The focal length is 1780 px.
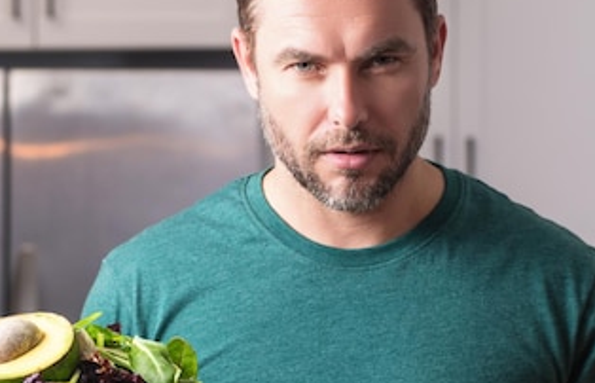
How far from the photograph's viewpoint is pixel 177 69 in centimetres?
372

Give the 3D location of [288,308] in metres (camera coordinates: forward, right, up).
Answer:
(1.89, -0.01, -0.12)

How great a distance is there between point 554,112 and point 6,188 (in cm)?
123

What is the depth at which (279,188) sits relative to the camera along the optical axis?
1967mm

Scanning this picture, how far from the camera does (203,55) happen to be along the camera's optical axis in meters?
3.77

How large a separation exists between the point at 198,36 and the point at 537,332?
1.93 m

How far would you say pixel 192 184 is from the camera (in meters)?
3.63

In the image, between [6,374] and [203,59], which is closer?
[6,374]

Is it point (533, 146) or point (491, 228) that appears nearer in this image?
point (491, 228)

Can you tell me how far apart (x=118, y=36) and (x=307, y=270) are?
1.88 metres

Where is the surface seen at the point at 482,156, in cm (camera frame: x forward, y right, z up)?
(396, 41, 8)

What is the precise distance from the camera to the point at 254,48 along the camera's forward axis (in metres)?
1.86

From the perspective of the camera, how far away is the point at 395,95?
1767mm

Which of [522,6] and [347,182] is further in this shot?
[522,6]

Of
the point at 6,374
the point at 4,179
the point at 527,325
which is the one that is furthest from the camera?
the point at 4,179

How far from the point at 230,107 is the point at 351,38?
1.88 m

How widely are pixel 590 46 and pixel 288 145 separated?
227 cm

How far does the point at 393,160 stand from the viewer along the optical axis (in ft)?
5.83

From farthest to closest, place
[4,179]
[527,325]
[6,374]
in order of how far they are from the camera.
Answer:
[4,179] → [527,325] → [6,374]

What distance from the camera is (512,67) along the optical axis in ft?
13.0

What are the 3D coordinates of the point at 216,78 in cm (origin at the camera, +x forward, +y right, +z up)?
(364, -16, 23)

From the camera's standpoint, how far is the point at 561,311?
1.90m

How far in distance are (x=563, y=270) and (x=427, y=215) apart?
0.52ft
